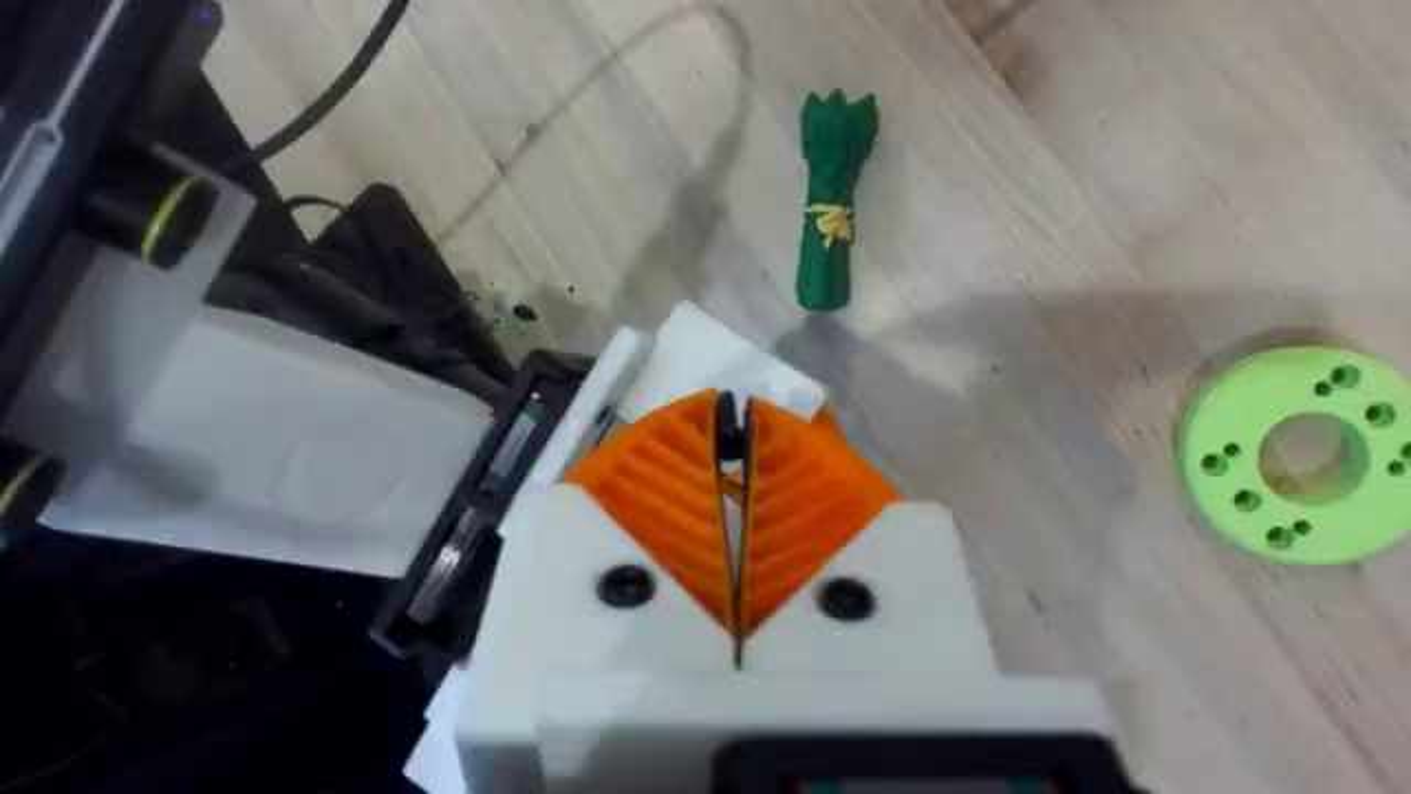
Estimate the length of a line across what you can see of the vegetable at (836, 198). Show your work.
True size: about 9.7 cm
Endpoints: (833, 310), (840, 92)
Apparent size = sqrt((840 - 833)^2 + (310 - 92)^2) = 218 px
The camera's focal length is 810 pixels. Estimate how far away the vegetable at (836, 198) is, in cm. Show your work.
Distance = focal length * true size / apparent size = 810 * 9.7 / 218 = 36.0 cm
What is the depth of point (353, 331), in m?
0.269
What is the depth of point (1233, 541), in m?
0.350
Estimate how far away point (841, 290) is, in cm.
38.1
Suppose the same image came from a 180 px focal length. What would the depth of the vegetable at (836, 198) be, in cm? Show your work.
Distance = focal length * true size / apparent size = 180 * 9.7 / 218 = 8.0 cm
